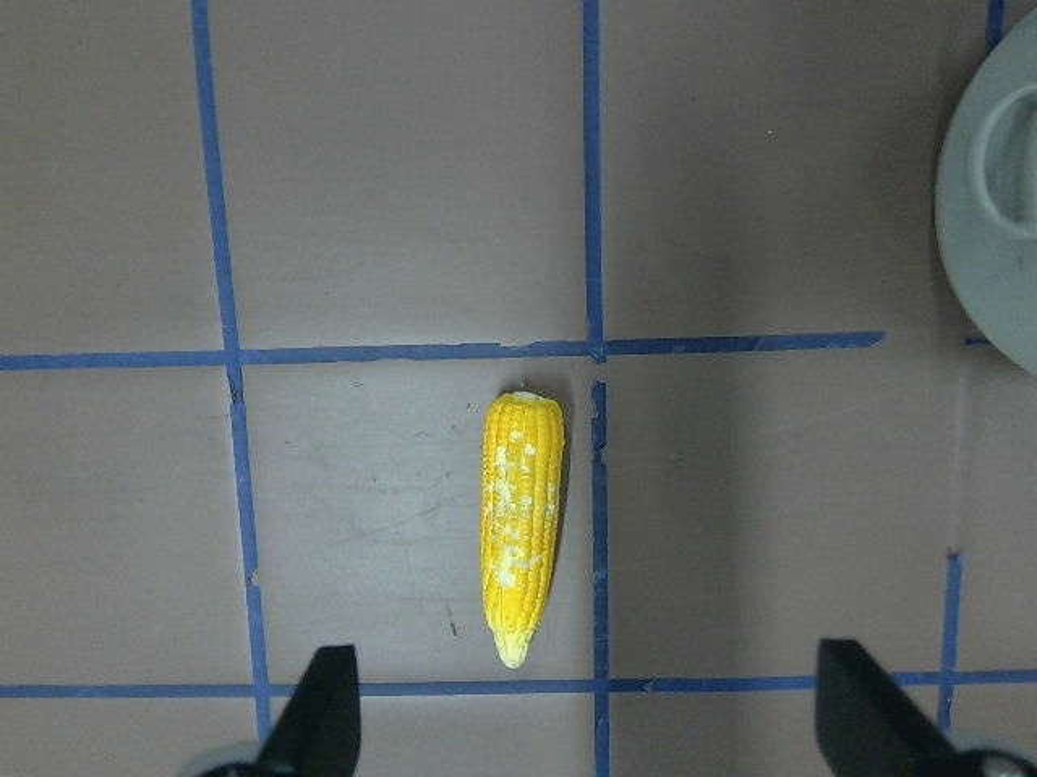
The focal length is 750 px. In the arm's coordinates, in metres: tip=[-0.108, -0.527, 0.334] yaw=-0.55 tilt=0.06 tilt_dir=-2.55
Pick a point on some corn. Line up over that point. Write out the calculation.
Corn: at (524, 441)
Spot straight below the gripper: (554, 407)
Gap right in the image ≈ -0.019 m
Gap up in the image ≈ -0.016 m
Image right, in the arm's axes = (cos(yaw), sin(yaw)) = (cos(-0.55), sin(-0.55)) = (0.853, -0.523)
Image up, in the arm's axes = (-sin(yaw), cos(yaw)) = (0.523, 0.853)
Move = gap right × image right + gap up × image up = -0.019 × (0.853, -0.523) + (-0.016) × (0.523, 0.853) = (-0.025, -0.004) m
New position = tip + move = (-0.108, -0.527) + (-0.025, -0.004) = (-0.133, -0.531) m
Length of the move = √((-0.025)² + (-0.004)²) = 0.025 m
Lined up to begin with (within 0.02 m)? 0.025 ≥ 0.02, so no
